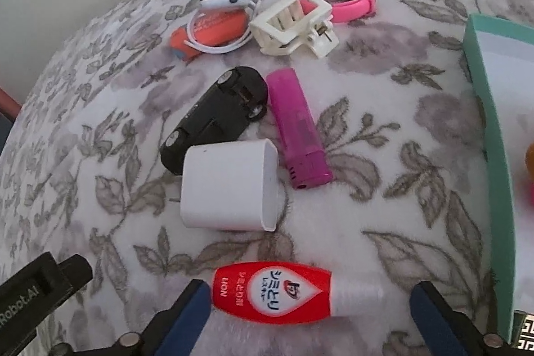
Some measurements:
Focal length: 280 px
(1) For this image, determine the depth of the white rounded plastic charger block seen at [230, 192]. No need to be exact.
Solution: It's roughly 12 centimetres from the lens.
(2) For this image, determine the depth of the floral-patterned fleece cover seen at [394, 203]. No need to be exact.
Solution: It's roughly 13 centimetres from the lens.
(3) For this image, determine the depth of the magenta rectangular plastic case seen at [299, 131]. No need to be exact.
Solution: It's roughly 14 centimetres from the lens.
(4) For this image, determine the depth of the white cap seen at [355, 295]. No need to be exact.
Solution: It's roughly 11 centimetres from the lens.
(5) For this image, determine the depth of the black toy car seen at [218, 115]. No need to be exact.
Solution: It's roughly 14 centimetres from the lens.
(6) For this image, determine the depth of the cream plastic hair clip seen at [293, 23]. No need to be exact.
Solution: It's roughly 16 centimetres from the lens.
